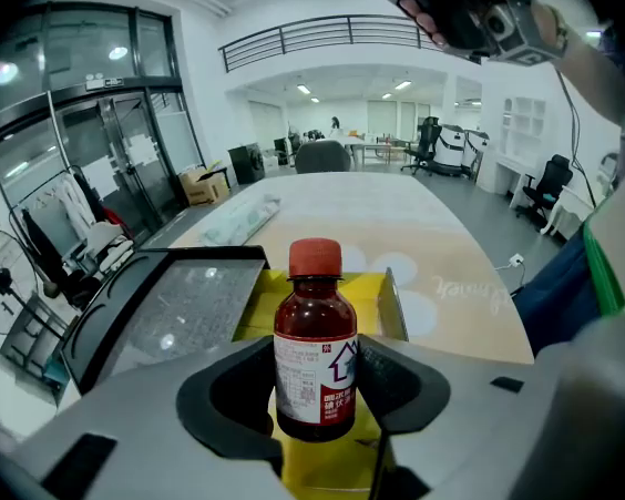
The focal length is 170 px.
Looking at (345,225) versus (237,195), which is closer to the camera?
(345,225)

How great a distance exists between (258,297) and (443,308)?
0.835 feet

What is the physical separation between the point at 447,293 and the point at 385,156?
5372mm

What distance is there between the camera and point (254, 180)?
12.641ft

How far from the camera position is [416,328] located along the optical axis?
169 mm

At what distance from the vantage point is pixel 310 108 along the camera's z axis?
5.593m

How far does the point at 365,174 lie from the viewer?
0.655m

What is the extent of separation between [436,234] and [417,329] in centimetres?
22.5

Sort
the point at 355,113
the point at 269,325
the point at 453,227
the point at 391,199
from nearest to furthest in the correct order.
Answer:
the point at 269,325 → the point at 453,227 → the point at 391,199 → the point at 355,113

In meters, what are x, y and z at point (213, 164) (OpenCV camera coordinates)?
(-2.195, -1.911, 3.180)

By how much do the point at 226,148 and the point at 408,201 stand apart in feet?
16.348

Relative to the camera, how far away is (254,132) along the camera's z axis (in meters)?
5.008

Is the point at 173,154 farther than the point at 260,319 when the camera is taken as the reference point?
Yes

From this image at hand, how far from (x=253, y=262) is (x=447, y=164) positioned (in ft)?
14.060

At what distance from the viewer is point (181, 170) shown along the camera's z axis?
2.934 m

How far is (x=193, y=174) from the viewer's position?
2813 mm

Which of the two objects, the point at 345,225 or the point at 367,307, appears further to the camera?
the point at 345,225

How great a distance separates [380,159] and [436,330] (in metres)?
5.335

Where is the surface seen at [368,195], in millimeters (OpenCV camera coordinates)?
(167, -164, 475)

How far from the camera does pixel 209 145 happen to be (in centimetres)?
324.7

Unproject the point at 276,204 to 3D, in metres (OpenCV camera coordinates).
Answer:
(-0.100, -0.127, 0.450)

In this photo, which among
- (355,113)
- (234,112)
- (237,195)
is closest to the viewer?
(237,195)

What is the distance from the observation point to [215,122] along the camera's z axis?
325.8cm
